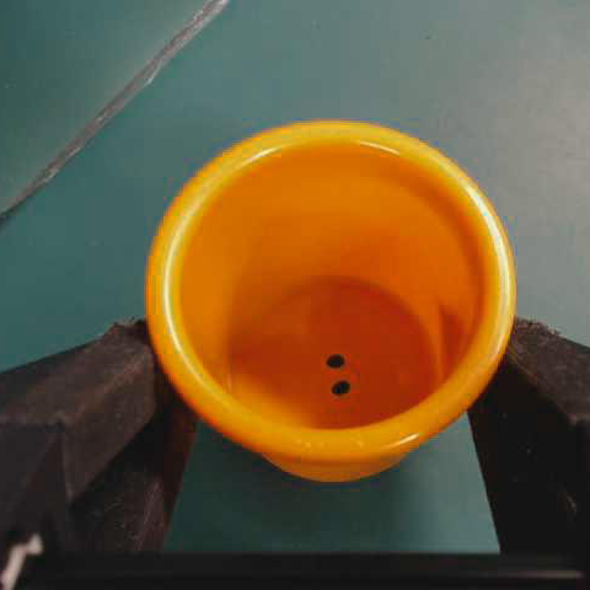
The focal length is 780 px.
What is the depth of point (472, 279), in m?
0.126
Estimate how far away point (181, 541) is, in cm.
16.2
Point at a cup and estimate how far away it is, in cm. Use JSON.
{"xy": [331, 275], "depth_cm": 16.0}
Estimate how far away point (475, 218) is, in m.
0.124
